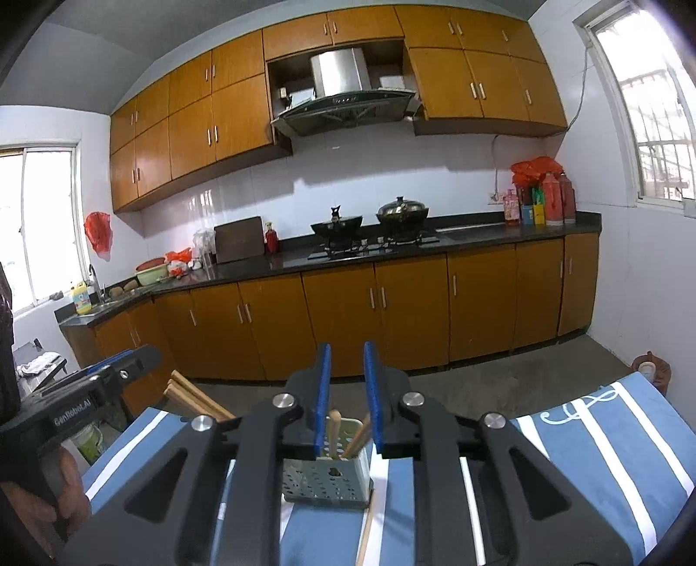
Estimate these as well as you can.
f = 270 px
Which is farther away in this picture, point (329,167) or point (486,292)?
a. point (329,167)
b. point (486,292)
a.
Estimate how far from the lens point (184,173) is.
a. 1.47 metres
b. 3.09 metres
a.
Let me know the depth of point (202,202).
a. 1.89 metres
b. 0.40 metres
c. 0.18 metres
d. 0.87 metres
a.
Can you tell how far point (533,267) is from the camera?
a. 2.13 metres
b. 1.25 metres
b.
